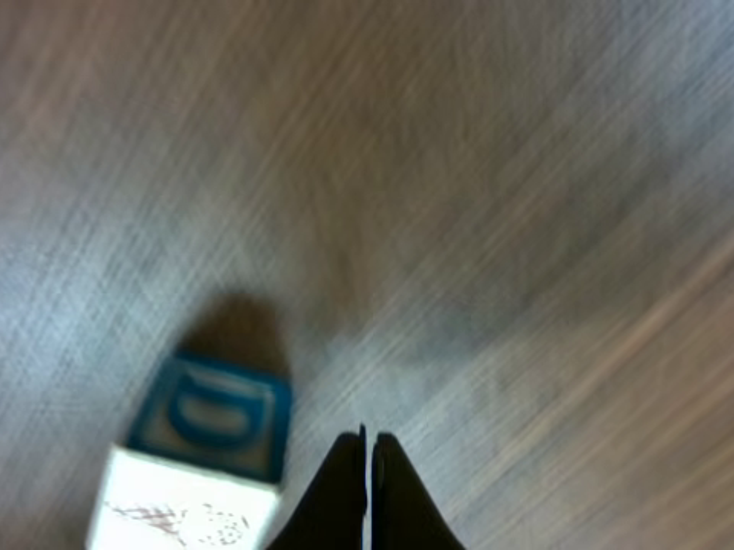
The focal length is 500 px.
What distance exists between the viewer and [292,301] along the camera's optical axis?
105 mm

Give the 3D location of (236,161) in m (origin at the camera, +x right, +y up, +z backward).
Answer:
(-0.024, 0.021, -0.091)

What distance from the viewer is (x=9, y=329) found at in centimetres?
10.5

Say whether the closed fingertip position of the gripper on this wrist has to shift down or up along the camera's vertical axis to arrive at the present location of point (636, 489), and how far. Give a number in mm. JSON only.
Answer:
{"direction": "down", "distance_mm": 25}

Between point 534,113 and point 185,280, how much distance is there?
2.95 inches

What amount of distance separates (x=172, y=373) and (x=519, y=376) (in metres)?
0.08

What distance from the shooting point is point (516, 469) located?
13.0 centimetres

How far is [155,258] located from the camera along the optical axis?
9.9 cm

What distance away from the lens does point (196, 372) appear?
4.34 inches

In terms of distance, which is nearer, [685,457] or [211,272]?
[211,272]

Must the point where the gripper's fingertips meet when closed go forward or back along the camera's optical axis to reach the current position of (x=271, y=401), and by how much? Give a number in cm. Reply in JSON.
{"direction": "forward", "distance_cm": 1.7}

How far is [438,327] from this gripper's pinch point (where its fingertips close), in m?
0.03

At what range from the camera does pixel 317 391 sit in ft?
0.38

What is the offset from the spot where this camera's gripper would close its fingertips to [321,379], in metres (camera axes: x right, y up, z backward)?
(-0.010, 0.011, -0.019)

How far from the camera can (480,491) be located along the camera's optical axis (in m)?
0.13

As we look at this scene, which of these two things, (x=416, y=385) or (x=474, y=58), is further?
(x=416, y=385)

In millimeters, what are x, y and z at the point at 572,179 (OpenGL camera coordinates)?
(40, 18, -95)

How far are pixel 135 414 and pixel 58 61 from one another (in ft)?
0.25

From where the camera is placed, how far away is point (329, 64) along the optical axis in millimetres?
84

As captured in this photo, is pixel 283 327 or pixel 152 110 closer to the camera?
pixel 152 110

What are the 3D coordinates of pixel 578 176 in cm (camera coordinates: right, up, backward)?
(4.1, 1.9, -9.5)

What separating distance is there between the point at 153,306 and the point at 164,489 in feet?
0.12

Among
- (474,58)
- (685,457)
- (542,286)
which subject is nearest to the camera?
(474,58)

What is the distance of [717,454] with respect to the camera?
0.13 m

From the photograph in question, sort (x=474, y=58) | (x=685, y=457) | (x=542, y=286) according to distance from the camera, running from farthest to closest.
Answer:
(x=685, y=457) → (x=542, y=286) → (x=474, y=58)

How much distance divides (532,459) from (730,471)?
0.188 feet

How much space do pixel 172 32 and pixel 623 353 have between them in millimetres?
114
